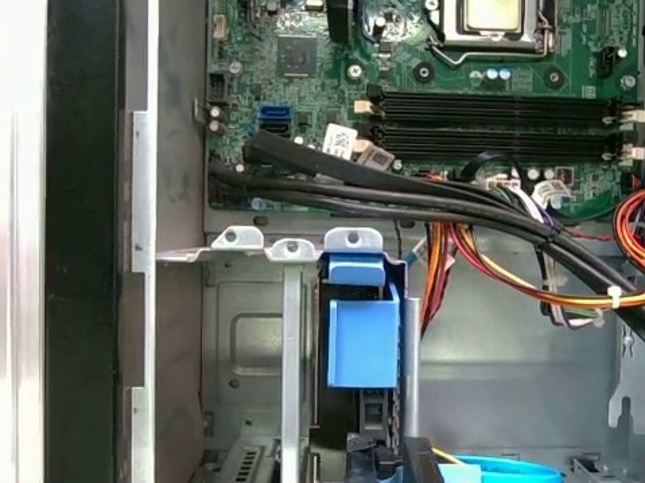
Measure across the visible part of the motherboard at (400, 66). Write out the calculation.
Real span ≈ 24.3 cm
Edge pixels: (209, 66), (637, 66)
Span in the image = 637 − 209 = 428 px
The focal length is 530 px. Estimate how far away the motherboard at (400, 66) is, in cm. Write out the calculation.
Depth = focal length × real span / span in the image = 530 × 24.3 / 428 = 30.1 cm
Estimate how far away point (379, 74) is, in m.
0.30
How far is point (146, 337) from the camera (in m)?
0.15
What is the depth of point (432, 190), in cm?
23.4
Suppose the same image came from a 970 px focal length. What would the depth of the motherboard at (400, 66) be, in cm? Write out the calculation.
Depth = focal length × real span / span in the image = 970 × 24.3 / 428 = 55.1 cm
